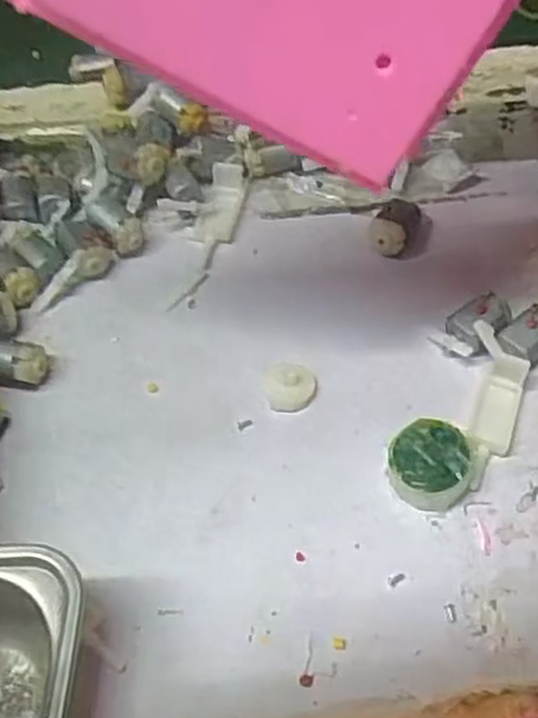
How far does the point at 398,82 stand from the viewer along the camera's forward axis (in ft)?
0.747

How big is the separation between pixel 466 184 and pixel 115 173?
0.588 feet

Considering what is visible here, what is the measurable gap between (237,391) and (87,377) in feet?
0.224

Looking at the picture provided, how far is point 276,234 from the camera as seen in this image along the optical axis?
1.310 ft

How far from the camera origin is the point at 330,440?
33.1 cm

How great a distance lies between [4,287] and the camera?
0.366 meters

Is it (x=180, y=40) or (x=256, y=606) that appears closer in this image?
(x=180, y=40)

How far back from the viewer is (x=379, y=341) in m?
0.356

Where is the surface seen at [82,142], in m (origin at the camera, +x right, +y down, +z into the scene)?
(-0.100, -0.115, 0.430)

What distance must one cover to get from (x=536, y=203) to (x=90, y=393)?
9.49 inches

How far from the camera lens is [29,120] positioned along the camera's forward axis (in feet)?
1.410

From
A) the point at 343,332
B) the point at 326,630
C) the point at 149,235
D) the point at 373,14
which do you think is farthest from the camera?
the point at 149,235

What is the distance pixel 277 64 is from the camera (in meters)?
0.226

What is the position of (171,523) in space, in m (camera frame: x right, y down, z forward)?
(-0.039, 0.066, 0.314)

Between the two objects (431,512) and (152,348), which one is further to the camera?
(152,348)

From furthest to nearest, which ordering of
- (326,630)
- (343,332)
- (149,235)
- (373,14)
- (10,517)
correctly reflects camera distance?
(149,235)
(343,332)
(10,517)
(326,630)
(373,14)

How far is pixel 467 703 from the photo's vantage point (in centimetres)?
22.8

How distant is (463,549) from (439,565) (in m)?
0.012

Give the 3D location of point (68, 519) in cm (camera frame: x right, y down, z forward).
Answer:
(-8.1, 6.5, 31.7)

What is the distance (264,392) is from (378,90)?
0.493ft

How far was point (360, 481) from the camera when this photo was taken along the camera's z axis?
318 mm

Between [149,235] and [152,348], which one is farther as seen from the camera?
[149,235]

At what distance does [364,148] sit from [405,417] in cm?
13.2
